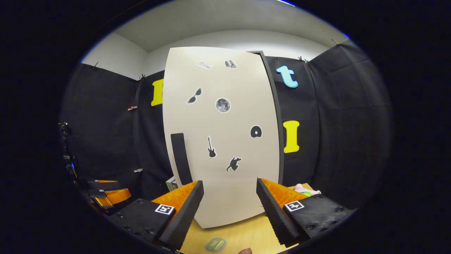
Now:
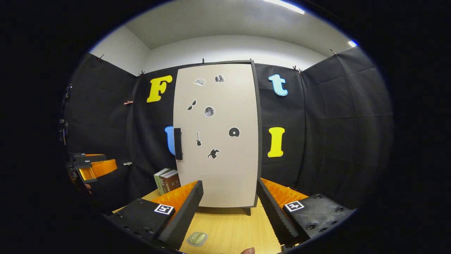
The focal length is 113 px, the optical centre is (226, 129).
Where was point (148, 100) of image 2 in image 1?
[152, 103]
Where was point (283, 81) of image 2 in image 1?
[291, 72]
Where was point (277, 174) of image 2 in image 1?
[294, 170]
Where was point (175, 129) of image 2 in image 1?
moved
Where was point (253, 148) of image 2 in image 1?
[275, 148]
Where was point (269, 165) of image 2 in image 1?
[286, 162]
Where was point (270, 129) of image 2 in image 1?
[285, 124]
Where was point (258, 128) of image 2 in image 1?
[279, 125]
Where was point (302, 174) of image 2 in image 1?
[318, 169]
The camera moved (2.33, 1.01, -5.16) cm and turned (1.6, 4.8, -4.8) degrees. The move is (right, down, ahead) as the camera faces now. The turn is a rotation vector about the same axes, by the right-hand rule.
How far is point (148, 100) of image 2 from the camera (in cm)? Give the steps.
Match in image 1: (152, 103)
Lens distortion: too large to triangulate
Estimated depth ≈ 81.5 cm
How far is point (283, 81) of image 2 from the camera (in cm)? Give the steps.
Match in image 1: (291, 72)
Lens distortion: too large to triangulate
Estimated depth ≈ 86.2 cm
